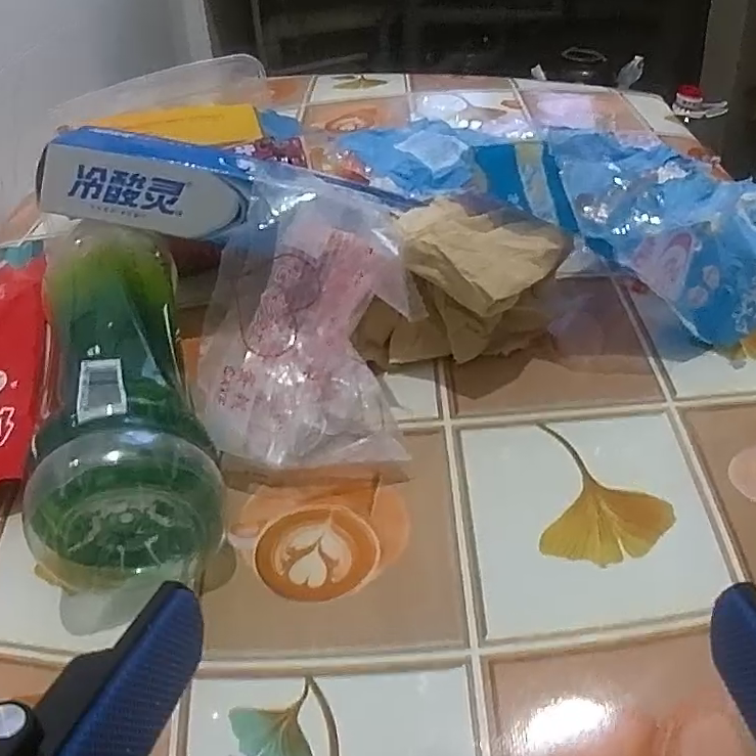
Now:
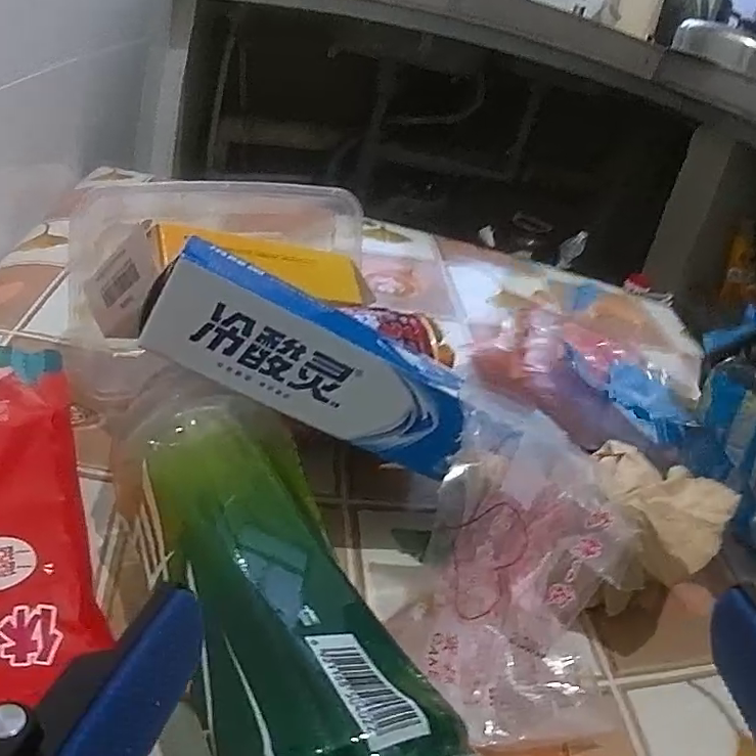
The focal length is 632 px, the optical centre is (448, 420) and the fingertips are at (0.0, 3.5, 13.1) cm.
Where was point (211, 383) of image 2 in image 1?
[94, 222]
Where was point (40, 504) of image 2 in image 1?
[16, 345]
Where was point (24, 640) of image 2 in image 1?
out of view
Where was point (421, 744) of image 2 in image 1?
[115, 418]
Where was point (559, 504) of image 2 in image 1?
[352, 251]
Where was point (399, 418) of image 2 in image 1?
[232, 212]
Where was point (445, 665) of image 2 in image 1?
[237, 393]
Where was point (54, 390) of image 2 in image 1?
[37, 267]
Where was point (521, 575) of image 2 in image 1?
[319, 316]
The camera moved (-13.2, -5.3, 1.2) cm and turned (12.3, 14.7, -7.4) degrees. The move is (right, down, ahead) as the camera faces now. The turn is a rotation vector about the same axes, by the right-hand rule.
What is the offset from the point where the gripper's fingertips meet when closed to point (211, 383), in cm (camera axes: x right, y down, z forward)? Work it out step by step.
In image 1: (94, 222)
Lens distortion: too large to triangulate
Estimated depth ≈ 20.3 cm
Right of the camera ≈ -8.0 cm
Down from the camera ≈ -1.3 cm
From the fingertips = (right, down, depth) - fingertips = (-8.0, -1.3, 20.3) - (0.0, 3.5, 13.1) = (-8.0, -4.8, 7.2) cm
Between the fingers? no
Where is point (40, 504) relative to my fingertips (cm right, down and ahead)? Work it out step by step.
In image 1: (16, 345)
Lens distortion: too large to triangulate
Estimated depth ≈ 20.5 cm
Right of the camera ≈ -15.7 cm
Down from the camera ≈ 3.2 cm
From the fingertips = (right, down, depth) - fingertips = (-15.7, 3.2, 20.5) - (0.0, 3.5, 13.1) = (-15.7, -0.3, 7.4) cm
Between the fingers? no
